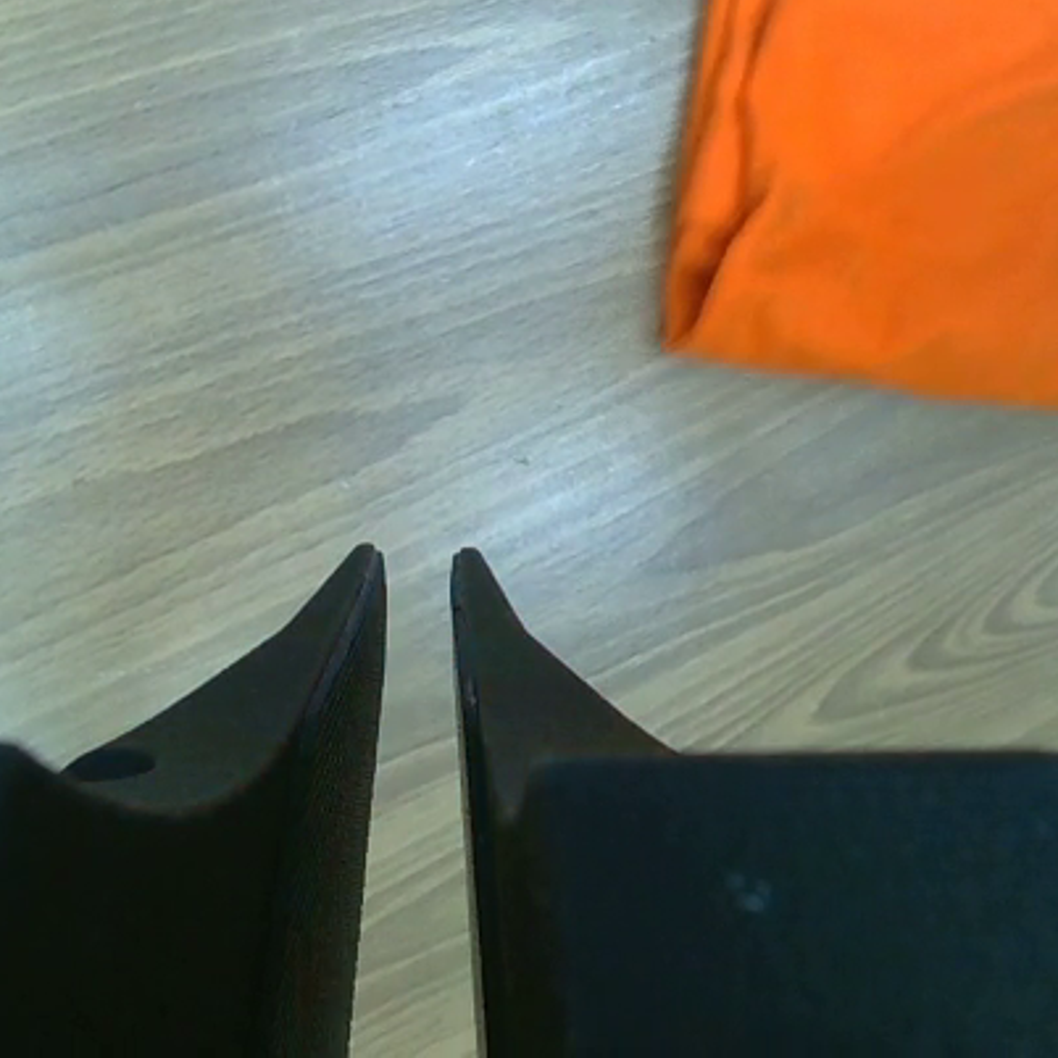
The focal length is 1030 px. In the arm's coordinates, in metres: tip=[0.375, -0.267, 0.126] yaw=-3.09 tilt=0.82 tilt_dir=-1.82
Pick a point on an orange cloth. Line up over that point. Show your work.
Orange cloth: at (990, 130)
Where the gripper would land: (297, 474)
Gap right in the image ≈ 0.200 m
Gap up in the image ≈ 0.092 m
Image right, in the arm's axes = (cos(yaw), sin(yaw)) = (cos(-3.09), sin(-3.09)) = (-0.999, -0.052)
Image up, in the arm's axes = (-sin(yaw), cos(yaw)) = (0.052, -0.999)
Move = gap right × image right + gap up × image up = 0.200 × (-0.999, -0.052) + 0.092 × (0.052, -0.999) = (-0.195, -0.102) m
Goal = tip + move = (0.375, -0.267) + (-0.195, -0.102) = (0.180, -0.369) m
Length of the move = √((-0.195)² + (-0.102)²) = 0.220 m
Lined up to begin with (within 0.02 m)? 0.220 ≥ 0.02, so no
